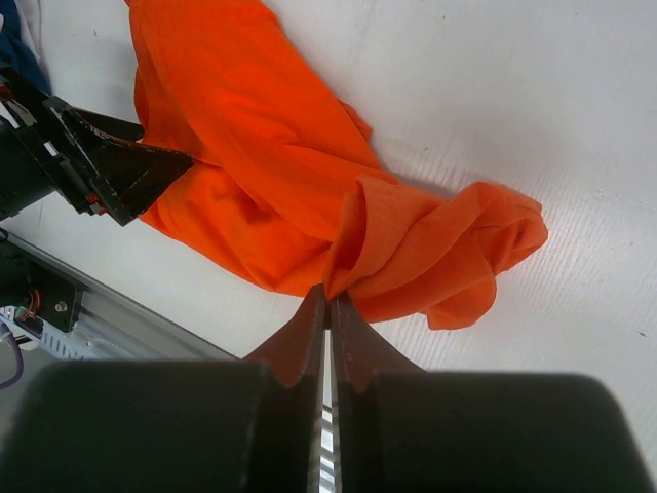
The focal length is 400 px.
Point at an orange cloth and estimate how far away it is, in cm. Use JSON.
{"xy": [288, 200], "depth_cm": 33.1}
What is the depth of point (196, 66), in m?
0.350
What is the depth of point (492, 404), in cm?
3.2
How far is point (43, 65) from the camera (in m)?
0.468
